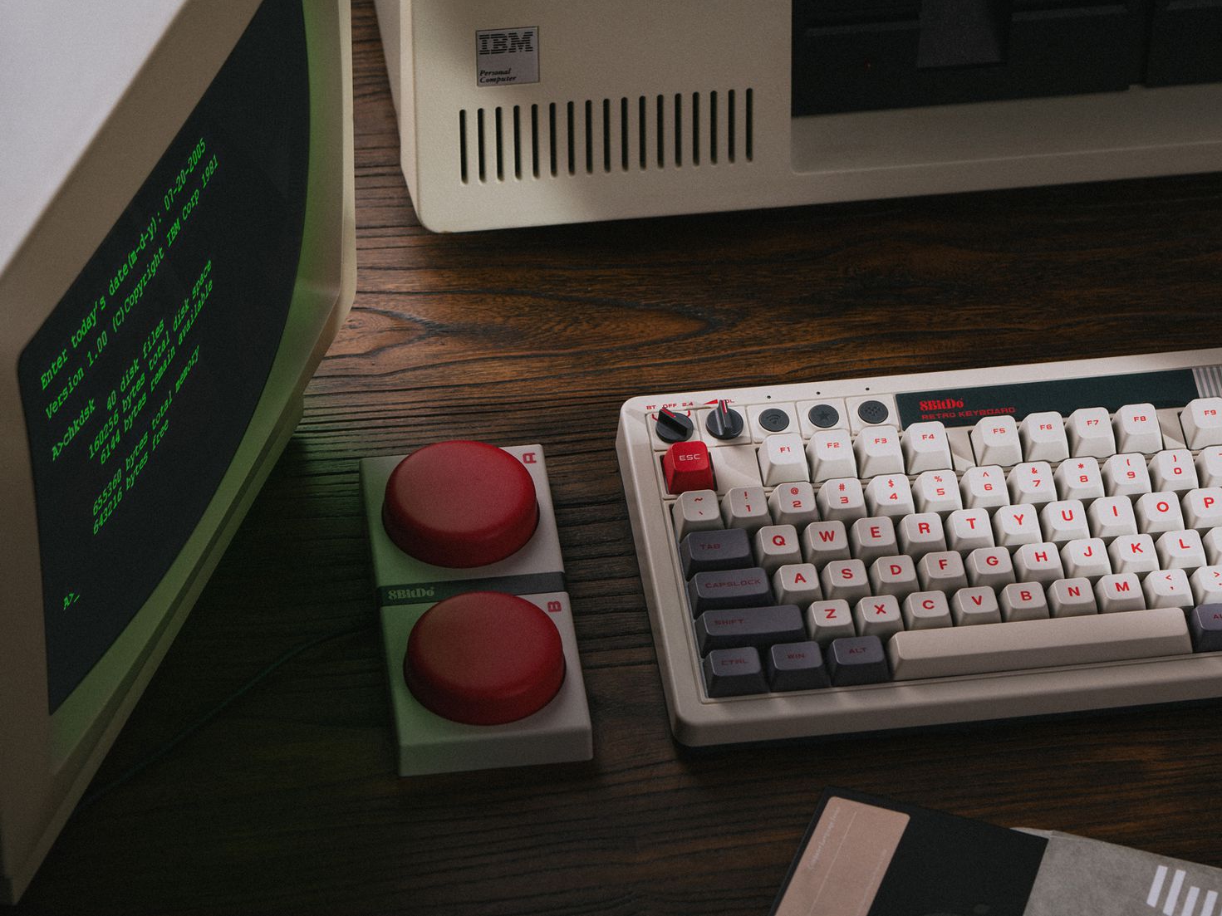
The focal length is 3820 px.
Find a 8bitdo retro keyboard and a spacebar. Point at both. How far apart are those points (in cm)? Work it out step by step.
8bitdo retro keyboard: pixel (1111, 534), depth ~ 150.8 cm
Spacebar: pixel (1039, 644), depth ~ 146.4 cm
Difference across the image ~ 4.8 cm
Depth difference = 150.8 - 146.4 = 4.4 cm
Straight-line distance = sqrt(difference across the image**2 + depth difference**2) = sqrt(4.8**2 + 4.4**2) = 6.5 cm
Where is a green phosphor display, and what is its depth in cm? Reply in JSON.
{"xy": [170, 342], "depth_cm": 136.9}
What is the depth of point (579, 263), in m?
1.643
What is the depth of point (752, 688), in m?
1.452
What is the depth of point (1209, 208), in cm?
169.0
